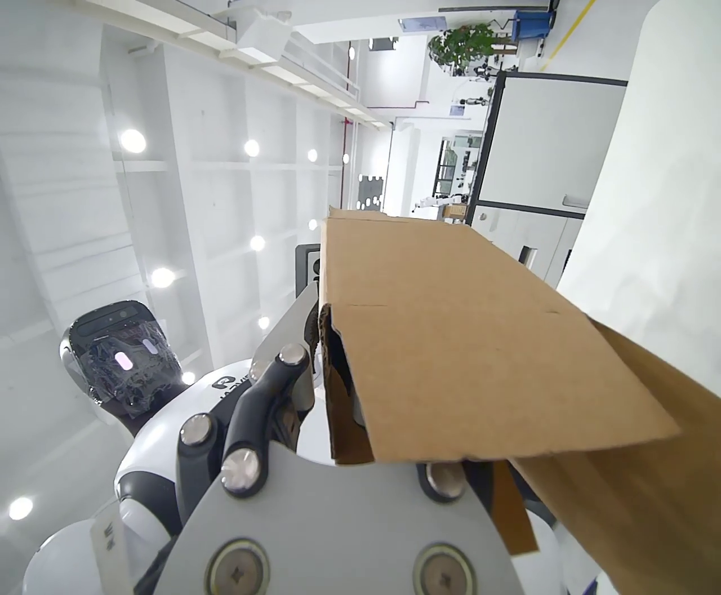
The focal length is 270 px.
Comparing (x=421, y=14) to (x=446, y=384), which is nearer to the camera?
(x=446, y=384)

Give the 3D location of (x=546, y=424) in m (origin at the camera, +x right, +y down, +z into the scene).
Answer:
(0.048, 0.033, 0.065)

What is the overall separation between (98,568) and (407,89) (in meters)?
7.750

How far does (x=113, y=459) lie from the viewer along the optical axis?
3477mm

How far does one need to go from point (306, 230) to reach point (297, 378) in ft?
19.406

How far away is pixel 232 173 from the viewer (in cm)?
419.8

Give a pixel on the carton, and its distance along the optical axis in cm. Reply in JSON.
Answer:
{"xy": [451, 337], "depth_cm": 8.6}

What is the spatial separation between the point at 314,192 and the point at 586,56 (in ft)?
15.356

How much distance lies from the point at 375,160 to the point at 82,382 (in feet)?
24.069

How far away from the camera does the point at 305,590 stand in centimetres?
4.2

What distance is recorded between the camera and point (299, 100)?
197.34 inches

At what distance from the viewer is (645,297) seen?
324mm

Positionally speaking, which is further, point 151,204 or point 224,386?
point 151,204

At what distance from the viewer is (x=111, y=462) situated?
346.0cm

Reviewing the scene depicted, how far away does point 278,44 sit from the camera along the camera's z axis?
155.37 inches

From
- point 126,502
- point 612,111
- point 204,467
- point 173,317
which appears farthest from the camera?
point 173,317

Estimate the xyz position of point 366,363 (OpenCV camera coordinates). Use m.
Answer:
(0.004, 0.021, 0.076)

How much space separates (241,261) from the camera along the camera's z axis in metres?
4.537
